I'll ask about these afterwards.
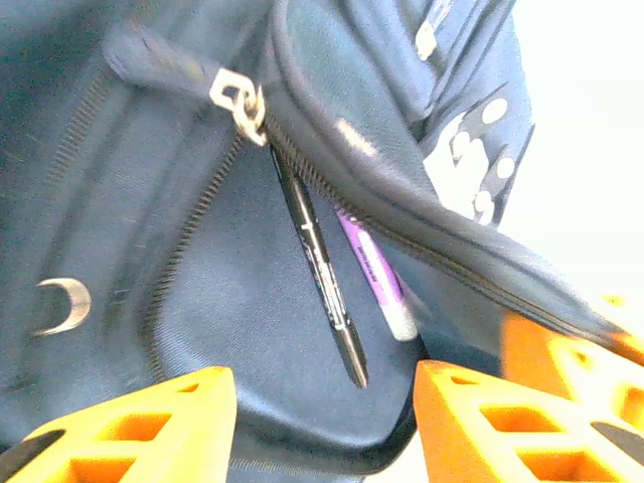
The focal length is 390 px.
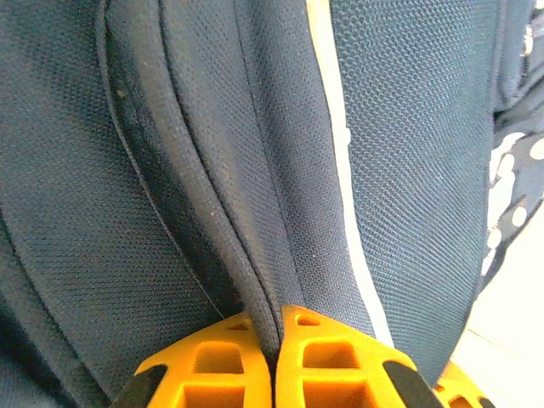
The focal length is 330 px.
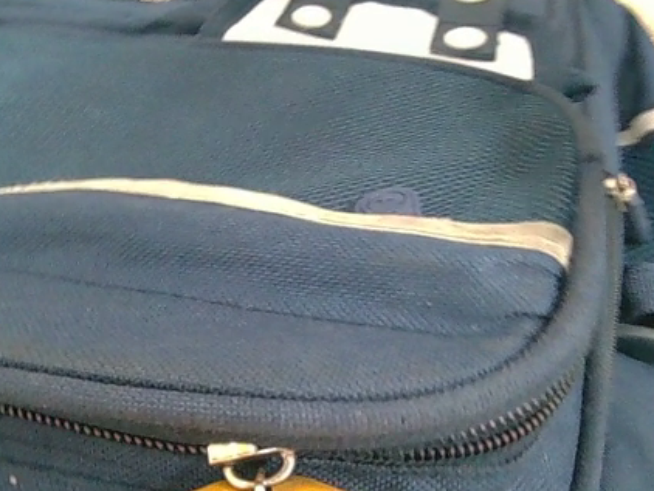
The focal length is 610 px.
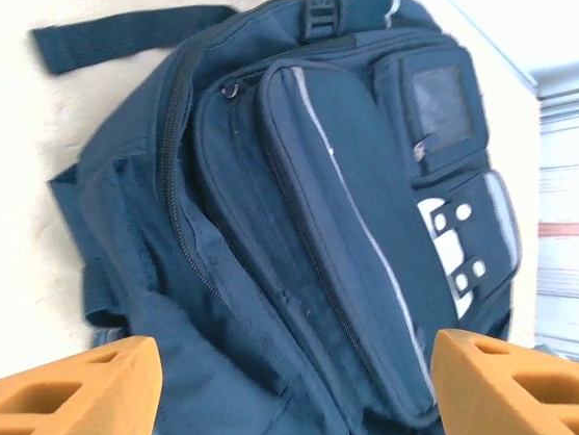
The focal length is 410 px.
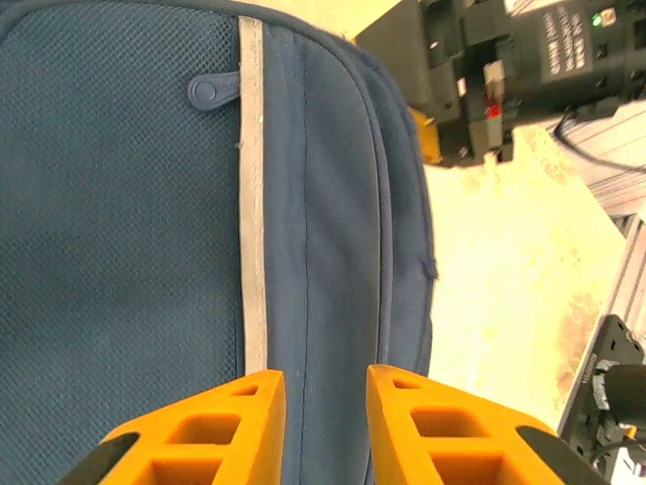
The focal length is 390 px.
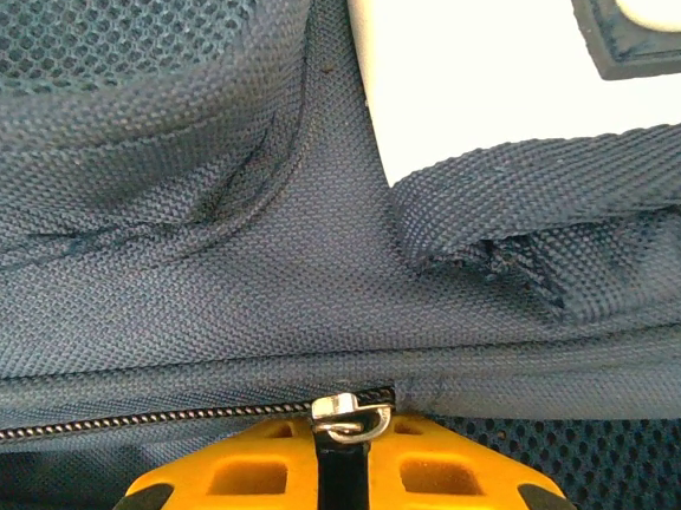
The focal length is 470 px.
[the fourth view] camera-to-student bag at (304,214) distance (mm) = 209
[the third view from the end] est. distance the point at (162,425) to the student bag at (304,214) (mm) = 119
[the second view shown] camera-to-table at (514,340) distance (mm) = 598
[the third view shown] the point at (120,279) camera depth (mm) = 103
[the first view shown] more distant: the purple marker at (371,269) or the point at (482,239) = purple marker at (371,269)
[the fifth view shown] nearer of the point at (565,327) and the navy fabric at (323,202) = navy fabric at (323,202)
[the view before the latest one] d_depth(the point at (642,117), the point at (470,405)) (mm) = 459
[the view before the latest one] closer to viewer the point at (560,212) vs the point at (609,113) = point at (609,113)
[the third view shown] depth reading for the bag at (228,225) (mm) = 108
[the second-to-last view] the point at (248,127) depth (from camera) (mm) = 154
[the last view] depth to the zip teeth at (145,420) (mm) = 75
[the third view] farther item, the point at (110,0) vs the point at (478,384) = point at (110,0)
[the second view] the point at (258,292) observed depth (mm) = 71
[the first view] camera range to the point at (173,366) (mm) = 144
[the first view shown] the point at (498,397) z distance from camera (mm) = 71
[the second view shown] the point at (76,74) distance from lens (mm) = 69
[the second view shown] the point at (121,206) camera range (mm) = 79
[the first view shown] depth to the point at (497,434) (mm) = 61
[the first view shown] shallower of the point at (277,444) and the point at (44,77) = point at (44,77)
